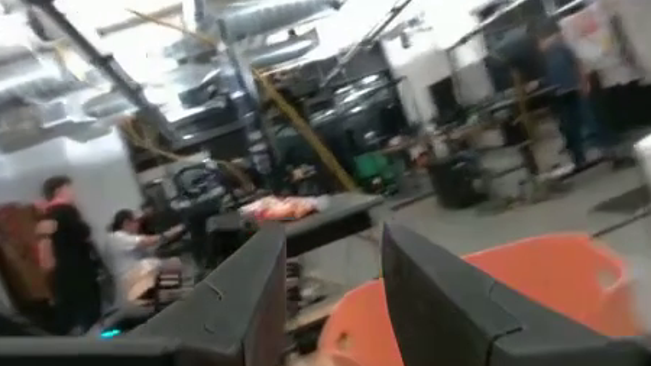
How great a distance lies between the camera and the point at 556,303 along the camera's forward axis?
20.87 inches

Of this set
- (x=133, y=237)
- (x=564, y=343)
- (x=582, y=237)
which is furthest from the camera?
(x=133, y=237)

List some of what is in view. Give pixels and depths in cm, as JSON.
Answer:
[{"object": "orange tub", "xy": [562, 275], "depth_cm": 51.8}]

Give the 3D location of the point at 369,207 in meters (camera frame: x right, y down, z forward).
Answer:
(0.102, 0.056, 1.117)

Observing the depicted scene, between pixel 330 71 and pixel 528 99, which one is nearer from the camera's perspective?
pixel 528 99

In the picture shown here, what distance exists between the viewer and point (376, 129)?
5367mm

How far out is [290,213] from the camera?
1210mm

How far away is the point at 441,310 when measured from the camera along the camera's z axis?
0.252 feet

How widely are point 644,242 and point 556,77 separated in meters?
1.881

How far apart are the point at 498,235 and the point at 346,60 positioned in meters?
2.700

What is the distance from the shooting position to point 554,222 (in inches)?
138.46

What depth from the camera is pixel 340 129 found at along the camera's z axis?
17.463ft

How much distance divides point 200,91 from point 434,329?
4.944 meters

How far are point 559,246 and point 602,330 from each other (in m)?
0.152

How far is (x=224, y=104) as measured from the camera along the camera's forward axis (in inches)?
189.40

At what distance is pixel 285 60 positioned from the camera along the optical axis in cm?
507.9

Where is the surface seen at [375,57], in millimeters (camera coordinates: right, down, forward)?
(566, -1451, 5361)

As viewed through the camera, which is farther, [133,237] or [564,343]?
[133,237]
